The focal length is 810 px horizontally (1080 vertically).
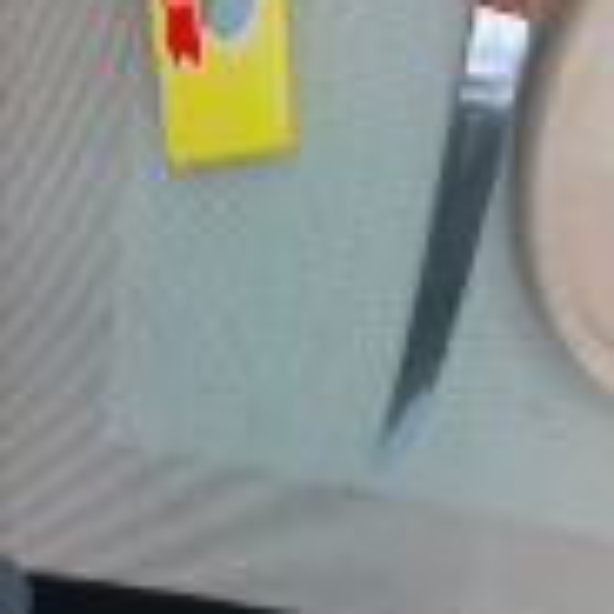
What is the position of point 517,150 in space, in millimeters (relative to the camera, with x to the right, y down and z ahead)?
(61, -34, 236)

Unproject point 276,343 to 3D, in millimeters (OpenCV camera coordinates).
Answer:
(-10, 9, 263)

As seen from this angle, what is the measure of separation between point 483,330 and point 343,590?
0.293 feet

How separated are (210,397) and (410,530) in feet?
0.260

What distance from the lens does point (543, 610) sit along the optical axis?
0.297m

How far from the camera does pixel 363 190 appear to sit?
9.71 inches

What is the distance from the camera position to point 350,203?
248 millimetres

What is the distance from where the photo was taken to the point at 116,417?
271 mm

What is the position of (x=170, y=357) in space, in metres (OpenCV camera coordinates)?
(-0.045, 0.012, 0.264)

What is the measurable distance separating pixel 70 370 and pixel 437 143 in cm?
12.9

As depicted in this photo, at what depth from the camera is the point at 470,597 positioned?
295 mm

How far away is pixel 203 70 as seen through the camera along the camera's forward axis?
0.219m

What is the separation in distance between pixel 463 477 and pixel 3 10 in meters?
0.182

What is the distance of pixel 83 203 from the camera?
247 mm

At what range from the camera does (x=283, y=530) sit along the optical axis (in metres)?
0.286

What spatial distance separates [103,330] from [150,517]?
5.5 cm

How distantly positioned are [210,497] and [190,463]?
1.2 centimetres

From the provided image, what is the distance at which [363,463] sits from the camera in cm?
27.8
